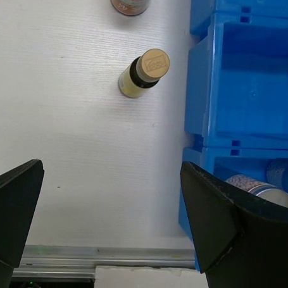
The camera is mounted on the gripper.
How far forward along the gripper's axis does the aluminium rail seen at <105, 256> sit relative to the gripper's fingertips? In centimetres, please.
~2.4cm
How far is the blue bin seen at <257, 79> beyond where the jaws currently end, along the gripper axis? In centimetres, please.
~24.4cm
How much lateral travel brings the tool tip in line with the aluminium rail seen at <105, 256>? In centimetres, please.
left by 1.7cm
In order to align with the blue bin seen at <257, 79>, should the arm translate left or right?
right
